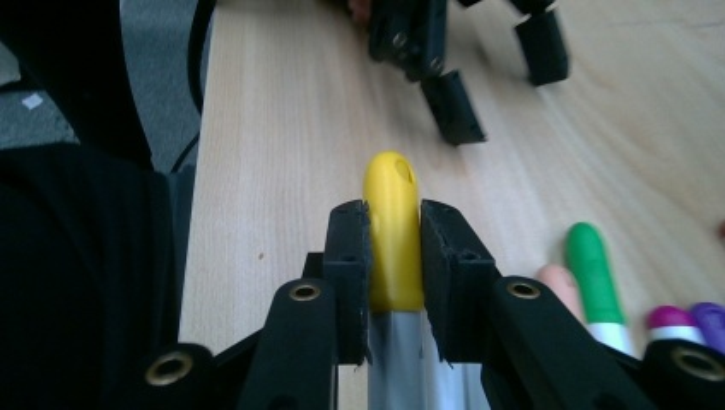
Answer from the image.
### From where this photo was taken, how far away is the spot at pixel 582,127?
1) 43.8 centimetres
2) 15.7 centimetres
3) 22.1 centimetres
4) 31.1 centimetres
3

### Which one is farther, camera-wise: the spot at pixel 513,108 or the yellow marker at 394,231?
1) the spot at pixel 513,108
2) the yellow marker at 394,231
1

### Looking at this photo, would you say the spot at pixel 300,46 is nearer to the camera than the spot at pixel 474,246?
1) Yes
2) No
2

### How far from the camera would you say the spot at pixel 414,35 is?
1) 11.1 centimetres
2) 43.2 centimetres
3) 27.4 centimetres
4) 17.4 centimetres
4

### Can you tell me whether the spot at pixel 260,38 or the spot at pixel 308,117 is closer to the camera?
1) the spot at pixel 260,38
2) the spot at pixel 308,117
2

